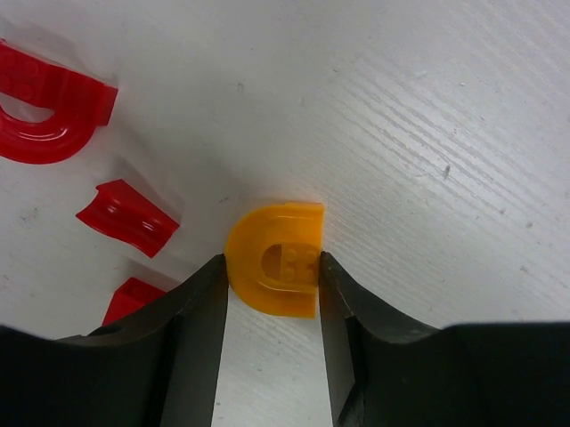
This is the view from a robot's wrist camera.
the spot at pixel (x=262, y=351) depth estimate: 6 inches.
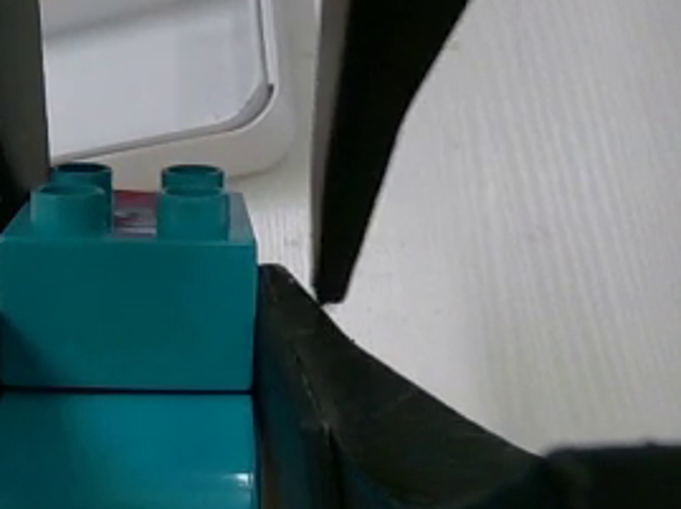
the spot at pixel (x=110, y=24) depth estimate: 17 inches.
